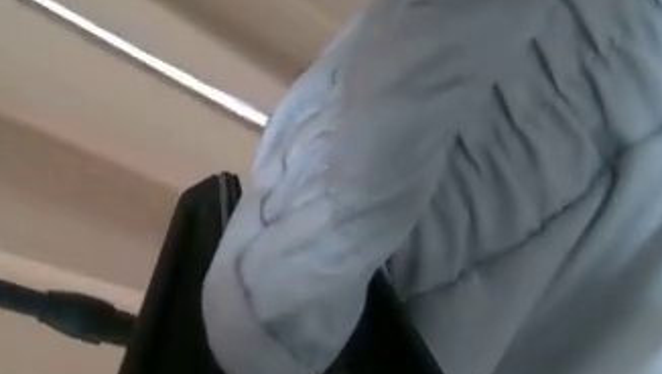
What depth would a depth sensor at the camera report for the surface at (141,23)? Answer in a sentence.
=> It's about 51.1 centimeters away.
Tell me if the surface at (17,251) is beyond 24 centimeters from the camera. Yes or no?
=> yes
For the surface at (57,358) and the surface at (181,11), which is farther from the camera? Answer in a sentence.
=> It would be the surface at (57,358).
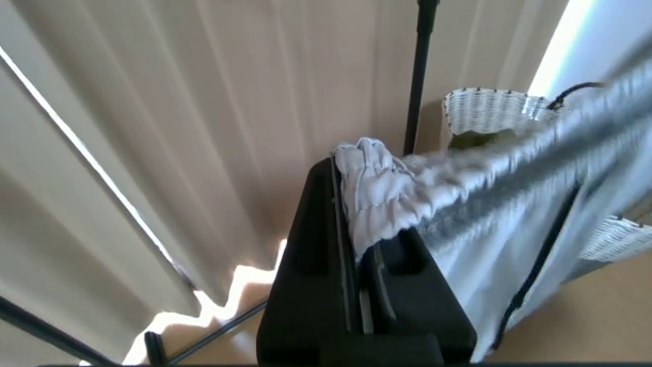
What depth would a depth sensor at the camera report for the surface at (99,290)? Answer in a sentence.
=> It's about 79.4 centimeters away.
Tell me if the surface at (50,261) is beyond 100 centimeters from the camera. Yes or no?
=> no
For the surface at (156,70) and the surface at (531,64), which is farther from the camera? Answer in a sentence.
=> It would be the surface at (531,64).
